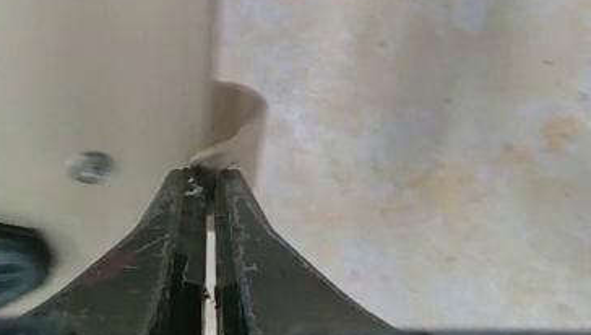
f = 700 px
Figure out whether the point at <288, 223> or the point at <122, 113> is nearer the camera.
the point at <122, 113>
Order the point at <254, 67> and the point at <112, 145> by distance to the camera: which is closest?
the point at <112, 145>
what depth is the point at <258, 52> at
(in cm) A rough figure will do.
roughly 32 cm
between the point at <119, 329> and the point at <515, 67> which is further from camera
the point at <515, 67>
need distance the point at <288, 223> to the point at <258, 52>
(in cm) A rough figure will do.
roughly 8 cm
